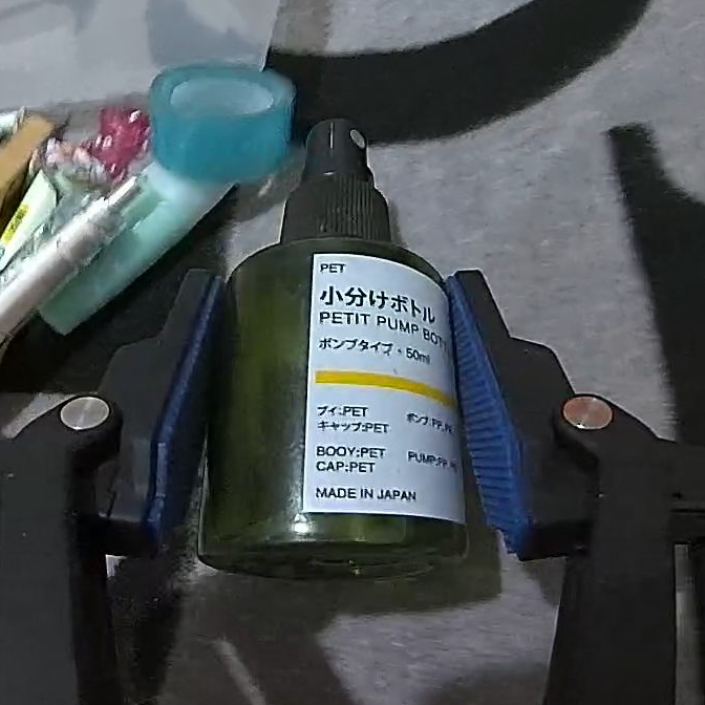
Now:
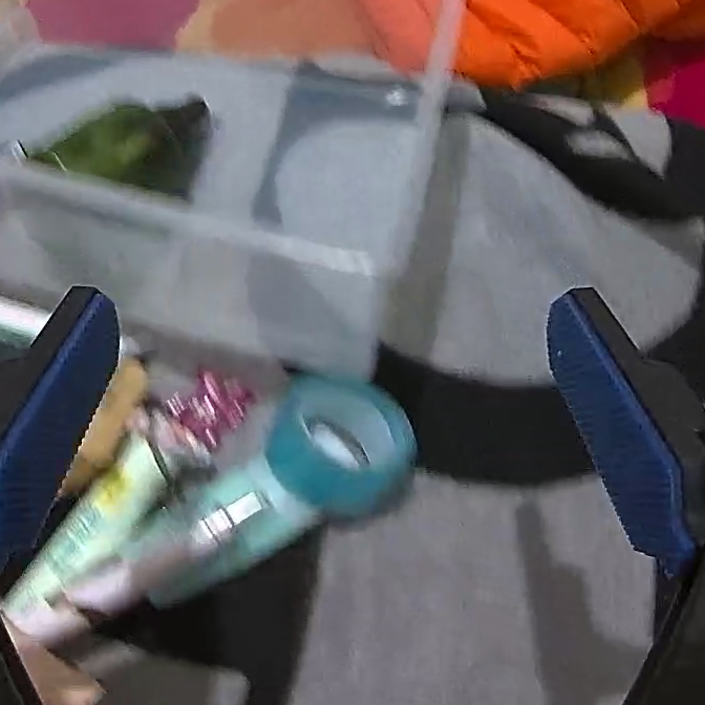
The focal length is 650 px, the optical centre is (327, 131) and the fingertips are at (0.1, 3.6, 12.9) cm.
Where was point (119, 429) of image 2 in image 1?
[18, 166]
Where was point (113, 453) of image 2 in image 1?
[15, 189]
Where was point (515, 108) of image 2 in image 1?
out of view
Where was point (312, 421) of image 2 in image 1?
[176, 83]
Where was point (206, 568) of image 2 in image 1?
[94, 265]
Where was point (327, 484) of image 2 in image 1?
[214, 155]
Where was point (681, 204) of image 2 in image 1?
out of view
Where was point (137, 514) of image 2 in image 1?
[32, 235]
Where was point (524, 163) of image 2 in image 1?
out of view
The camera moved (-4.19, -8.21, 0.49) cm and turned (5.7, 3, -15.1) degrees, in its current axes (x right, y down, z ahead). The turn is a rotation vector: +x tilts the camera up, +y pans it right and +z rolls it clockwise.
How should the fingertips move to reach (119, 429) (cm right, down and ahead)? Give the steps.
Match in image 1: (18, 166)
Lens distortion: too large to triangulate
Estimated depth ≈ 16.1 cm
Right of the camera ≈ -5.8 cm
Down from the camera ≈ 8.3 cm
Offset = (right, down, depth) - fingertips = (-5.8, 8.3, 16.1) - (0.1, 3.6, 12.9) = (-5.9, 4.7, 3.2) cm
Between the fingers? no
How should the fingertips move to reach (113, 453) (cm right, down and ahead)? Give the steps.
Match in image 1: (15, 189)
Lens distortion: too large to triangulate
Estimated depth ≈ 15.7 cm
Right of the camera ≈ -5.9 cm
Down from the camera ≈ 8.9 cm
Offset = (right, down, depth) - fingertips = (-5.9, 8.9, 15.7) - (0.1, 3.6, 12.9) = (-6.0, 5.3, 2.8) cm
Between the fingers? no
